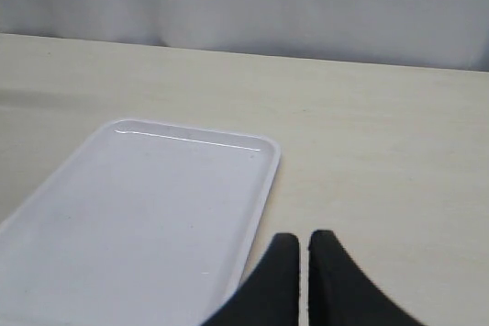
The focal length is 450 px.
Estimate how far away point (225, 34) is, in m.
0.675
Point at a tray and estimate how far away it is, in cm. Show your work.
Position in the image: (128, 246)
Edges: (13, 213), (246, 257)
Size in the image = √((246 - 13)² + (257 - 213)²) = 237 px
Real size ≈ 20.2 cm
Depth = focal length × real size / size in the image = 450 × 20.2 / 237 = 38.4 cm
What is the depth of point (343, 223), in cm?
39.2
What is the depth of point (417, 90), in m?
0.604
